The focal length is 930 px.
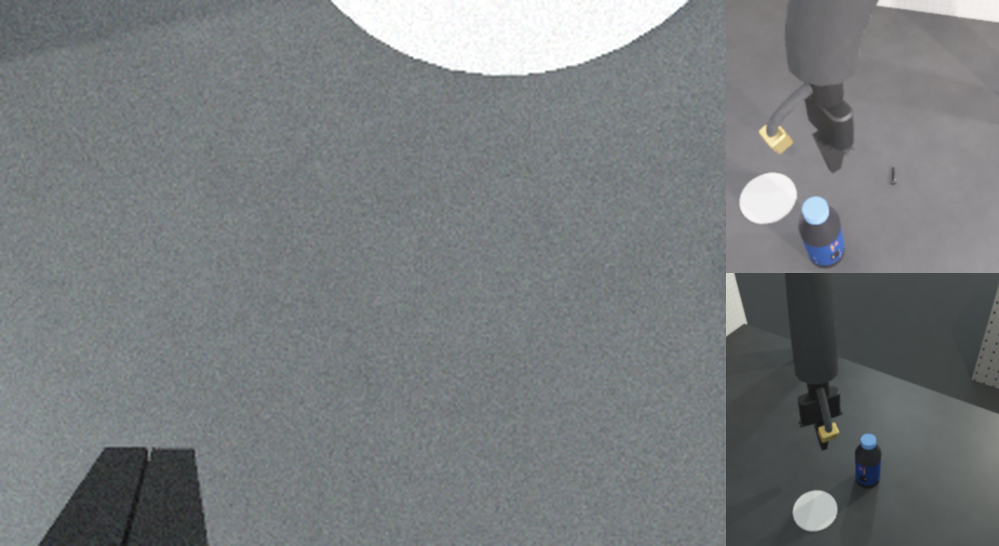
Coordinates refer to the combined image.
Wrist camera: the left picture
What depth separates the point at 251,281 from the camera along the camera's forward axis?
18.5 centimetres

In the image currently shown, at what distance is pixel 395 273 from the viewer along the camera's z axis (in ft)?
0.623

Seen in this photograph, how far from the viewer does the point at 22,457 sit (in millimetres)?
188

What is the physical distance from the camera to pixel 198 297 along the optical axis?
18.5 centimetres

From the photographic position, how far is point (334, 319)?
0.625ft

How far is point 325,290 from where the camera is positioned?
0.618ft

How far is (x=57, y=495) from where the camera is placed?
0.191 m

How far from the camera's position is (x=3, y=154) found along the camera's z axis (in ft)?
0.560

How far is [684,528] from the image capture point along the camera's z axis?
0.711 feet
